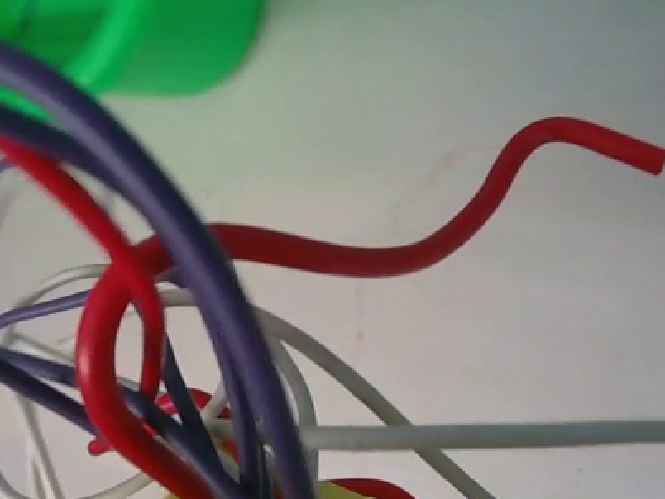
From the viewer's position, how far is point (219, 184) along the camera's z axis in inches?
11.97

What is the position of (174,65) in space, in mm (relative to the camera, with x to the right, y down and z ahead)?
(-64, -74, 261)

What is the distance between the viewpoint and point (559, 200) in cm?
22.7

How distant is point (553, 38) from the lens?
232 mm

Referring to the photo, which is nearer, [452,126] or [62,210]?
[452,126]

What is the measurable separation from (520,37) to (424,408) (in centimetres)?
13.8

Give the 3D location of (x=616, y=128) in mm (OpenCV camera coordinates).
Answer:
(91, -39, 220)

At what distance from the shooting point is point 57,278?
1.137 ft

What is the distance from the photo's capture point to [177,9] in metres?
0.237

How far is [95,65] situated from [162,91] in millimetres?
73

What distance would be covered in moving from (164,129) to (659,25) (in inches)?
8.52

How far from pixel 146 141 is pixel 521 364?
215 millimetres

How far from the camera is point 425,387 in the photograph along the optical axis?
0.245 meters

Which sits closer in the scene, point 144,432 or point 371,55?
point 144,432

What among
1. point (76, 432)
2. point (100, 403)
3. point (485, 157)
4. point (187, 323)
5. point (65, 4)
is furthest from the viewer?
point (65, 4)

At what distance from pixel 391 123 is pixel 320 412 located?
0.120 metres

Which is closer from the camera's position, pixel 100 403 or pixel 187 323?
pixel 100 403

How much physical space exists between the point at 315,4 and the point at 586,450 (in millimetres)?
204

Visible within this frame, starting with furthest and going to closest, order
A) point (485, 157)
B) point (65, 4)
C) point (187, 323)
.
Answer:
point (65, 4)
point (187, 323)
point (485, 157)

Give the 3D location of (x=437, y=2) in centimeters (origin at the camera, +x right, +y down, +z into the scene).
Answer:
(3.9, -9.3, 25.5)

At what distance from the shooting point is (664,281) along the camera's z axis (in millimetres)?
209

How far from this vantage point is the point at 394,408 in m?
0.244

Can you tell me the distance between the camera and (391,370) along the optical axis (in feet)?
0.827
